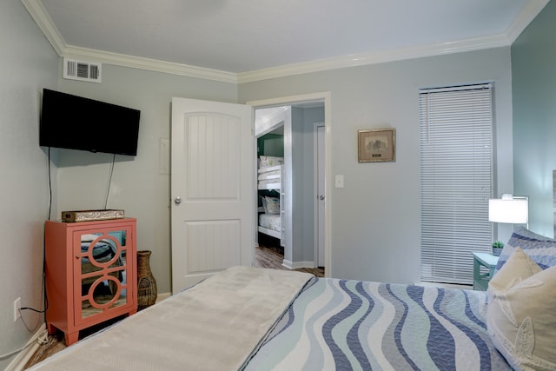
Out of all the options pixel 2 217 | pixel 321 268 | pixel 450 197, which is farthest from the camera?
pixel 321 268

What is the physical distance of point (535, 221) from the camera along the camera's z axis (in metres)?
2.02

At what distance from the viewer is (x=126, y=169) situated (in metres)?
2.81

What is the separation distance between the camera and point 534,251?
1.17 metres

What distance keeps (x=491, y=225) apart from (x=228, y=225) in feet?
7.82

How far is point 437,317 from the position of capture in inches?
45.2

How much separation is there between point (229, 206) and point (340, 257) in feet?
4.02

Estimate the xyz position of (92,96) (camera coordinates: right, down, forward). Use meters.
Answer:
(-1.71, -0.83, 2.70)

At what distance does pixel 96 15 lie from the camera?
6.98 ft

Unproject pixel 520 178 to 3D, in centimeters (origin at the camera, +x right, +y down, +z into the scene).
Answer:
(187, -5, 225)

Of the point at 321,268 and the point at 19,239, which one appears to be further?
the point at 321,268

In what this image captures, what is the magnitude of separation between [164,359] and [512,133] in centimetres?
286

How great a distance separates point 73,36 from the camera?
7.95 feet

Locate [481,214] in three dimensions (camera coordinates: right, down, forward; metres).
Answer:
(1.74, 0.25, 2.50)

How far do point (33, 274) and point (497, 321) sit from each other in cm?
264

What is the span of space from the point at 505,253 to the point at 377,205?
1.38 meters

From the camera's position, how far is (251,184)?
3127 mm

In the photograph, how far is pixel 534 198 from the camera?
2.04 metres

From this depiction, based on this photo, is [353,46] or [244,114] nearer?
[353,46]

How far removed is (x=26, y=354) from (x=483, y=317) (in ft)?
8.55

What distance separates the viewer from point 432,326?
107 cm

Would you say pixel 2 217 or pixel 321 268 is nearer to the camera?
pixel 2 217

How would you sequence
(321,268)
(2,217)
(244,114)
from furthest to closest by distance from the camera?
(321,268) → (244,114) → (2,217)
